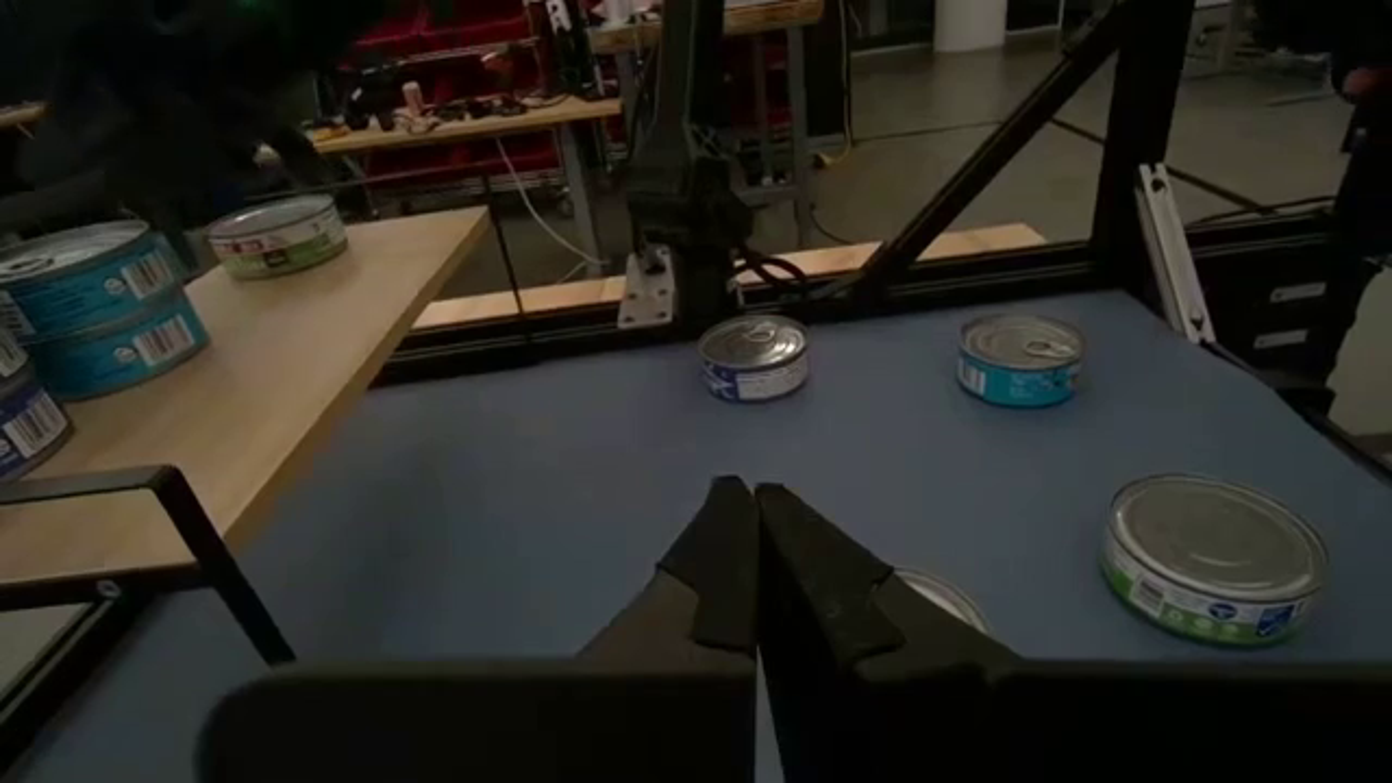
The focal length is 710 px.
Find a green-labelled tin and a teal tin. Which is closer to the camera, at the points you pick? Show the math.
Green-labelled tin: pixel (277, 238), depth ≈ 46.5 cm
Teal tin: pixel (94, 362), depth ≈ 34.6 cm
Comparison: 34.6 < 46.5
Closer to the camera: teal tin
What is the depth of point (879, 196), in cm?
336.0
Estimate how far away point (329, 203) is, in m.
0.504
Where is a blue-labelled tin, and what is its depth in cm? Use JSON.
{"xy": [1023, 349], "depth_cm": 49.2}
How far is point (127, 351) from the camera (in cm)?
35.1
